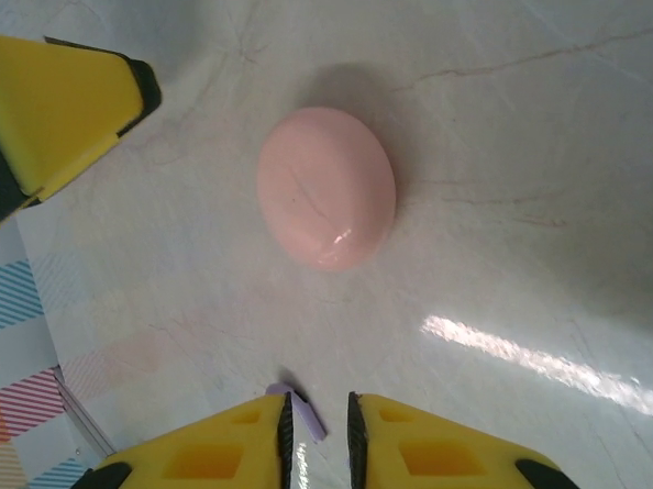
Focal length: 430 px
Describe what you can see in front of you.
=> A smooth, rounded pink object rests on a glossy, pale marble-look surface, with a thin purple item near my gripper fingers. Yellow and black parts show at the bottom and upper left, and a colourful patterned area is visible at the lower left.
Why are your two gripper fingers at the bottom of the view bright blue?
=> They aren't blue; they're yellow and black.
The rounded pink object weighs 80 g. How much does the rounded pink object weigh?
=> The rounded pink object weighs 80 g.
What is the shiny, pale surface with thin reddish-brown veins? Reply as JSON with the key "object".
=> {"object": "marble-look surface"}
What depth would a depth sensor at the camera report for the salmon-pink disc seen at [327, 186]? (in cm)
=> 11.9 centimeters
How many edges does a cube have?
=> Twelve edges.
